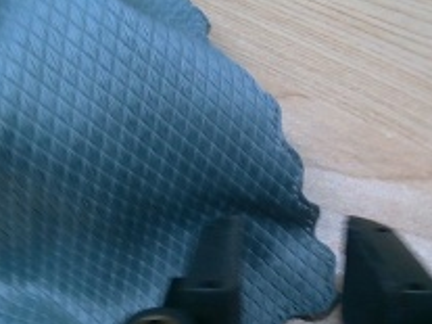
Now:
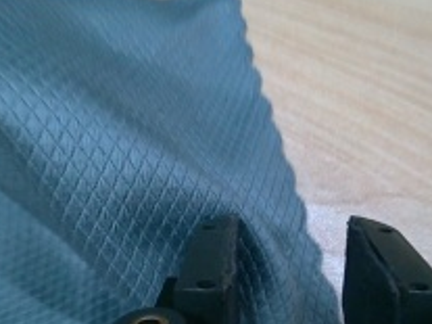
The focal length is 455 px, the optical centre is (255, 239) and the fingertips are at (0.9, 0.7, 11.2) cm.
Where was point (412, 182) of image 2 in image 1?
out of view
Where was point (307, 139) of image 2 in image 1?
[367, 114]
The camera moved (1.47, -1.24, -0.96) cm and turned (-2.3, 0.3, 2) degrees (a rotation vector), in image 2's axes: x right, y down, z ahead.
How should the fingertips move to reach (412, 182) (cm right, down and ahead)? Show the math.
In image 1: out of view, so can't triangulate
Estimated depth ≈ 13.6 cm
Right of the camera = (x - centre x) × depth / focal length = (412 - 255) × 13.6 / 455 = 4.7 cm
Down from the camera = (y - centre y) × depth / focal length = (182 - 239) × 13.6 / 455 = -1.7 cm
Offset = (right, down, depth) - fingertips = (4.7, -1.7, 13.6) - (0.9, 0.7, 11.2) = (3.8, -2.4, 2.4) cm
Is that point where the fingertips would close? no
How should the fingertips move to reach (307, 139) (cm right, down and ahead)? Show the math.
In image 1: (367, 114)
Lens distortion: small
Corrected for the turn = (367, 114) rotated by (2.3, -0.3, -2) degrees = (361, 90)
Disparity in x = 361 - 307 = 54 px
Pixels from centre = 361 - 255 = 106 px
Depth = (focal length × move right - pixels from centre × move ahead) / disparity = (455 × 1.47 - 106 × (-0.96)) / 54 = (668.85 - (-101.76)) / 54 = 770.61 / 54 = 14.3 cm
Right of the camera = (x - centre x) × depth / focal length = (307 - 255) × 14.3 / 455 = 1.6 cm
Down from the camera = (y - centre y) × depth / focal length = (139 - 239) × 14.3 / 455 = -3.1 cm
Offset = (right, down, depth) - fingertips = (1.6, -3.1, 14.3) - (0.9, 0.7, 11.2) = (0.7, -3.8, 3.1) cm
Is that point where the fingertips would close? no
